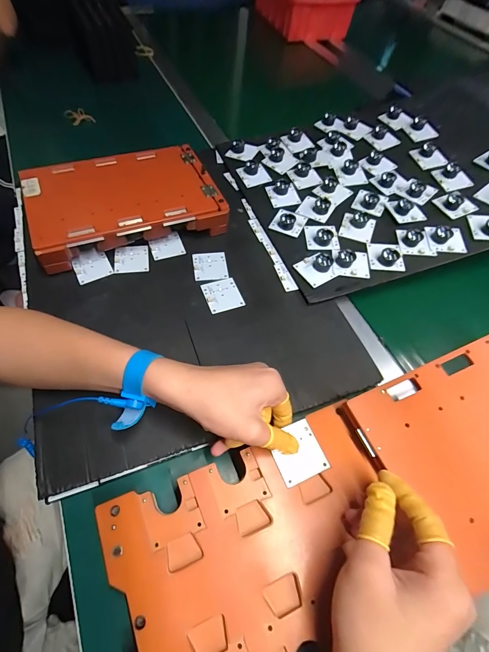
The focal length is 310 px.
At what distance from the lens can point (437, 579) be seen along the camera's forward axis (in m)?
0.181

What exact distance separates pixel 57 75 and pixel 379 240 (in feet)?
2.739

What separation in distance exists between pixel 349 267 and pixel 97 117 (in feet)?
2.628

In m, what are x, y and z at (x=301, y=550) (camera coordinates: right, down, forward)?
(0.044, 0.179, 0.237)

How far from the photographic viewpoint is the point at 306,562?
0.233 meters

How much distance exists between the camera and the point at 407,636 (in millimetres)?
169

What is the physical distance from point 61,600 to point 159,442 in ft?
1.151

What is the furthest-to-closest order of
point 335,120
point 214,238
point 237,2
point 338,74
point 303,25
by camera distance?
point 338,74
point 237,2
point 303,25
point 335,120
point 214,238

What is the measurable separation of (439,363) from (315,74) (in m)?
1.140

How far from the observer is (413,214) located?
466 mm

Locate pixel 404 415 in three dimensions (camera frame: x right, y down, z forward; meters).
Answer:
(0.142, 0.082, 0.283)

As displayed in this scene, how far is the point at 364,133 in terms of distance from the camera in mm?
586

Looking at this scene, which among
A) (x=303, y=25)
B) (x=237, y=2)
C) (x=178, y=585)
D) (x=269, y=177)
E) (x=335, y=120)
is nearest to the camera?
(x=178, y=585)

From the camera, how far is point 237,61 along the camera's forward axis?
123.6 cm

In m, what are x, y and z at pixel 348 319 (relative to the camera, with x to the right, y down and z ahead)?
(0.125, -0.006, 0.392)

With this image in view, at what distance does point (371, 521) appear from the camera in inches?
8.34

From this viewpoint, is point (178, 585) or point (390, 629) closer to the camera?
point (390, 629)

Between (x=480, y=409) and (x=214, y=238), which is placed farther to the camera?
(x=214, y=238)

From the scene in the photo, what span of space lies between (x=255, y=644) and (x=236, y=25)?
1564 millimetres

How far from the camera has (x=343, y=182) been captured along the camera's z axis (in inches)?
20.16

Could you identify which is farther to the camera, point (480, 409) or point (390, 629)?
point (480, 409)

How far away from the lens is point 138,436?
0.946ft

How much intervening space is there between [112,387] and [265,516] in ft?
0.570
